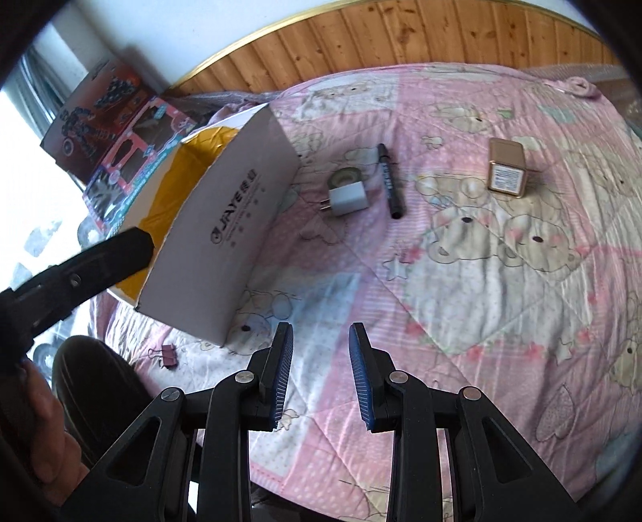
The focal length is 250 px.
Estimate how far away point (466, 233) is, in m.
0.217
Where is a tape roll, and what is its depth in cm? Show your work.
Pixel: (351, 174)
Opposite edges: (327, 181), (361, 171)
Span in pixels = √((361 − 327)² + (181 − 171)²) = 35 px
Real span ≈ 4.7 cm
Distance from the camera = focal length × real span / span in pixels = 250 × 4.7 / 35 = 33.6 cm
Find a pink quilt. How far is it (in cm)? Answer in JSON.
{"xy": [511, 298], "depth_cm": 17.0}
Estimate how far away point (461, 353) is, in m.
0.170
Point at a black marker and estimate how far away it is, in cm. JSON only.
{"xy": [395, 205], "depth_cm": 25.9}
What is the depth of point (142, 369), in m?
0.291
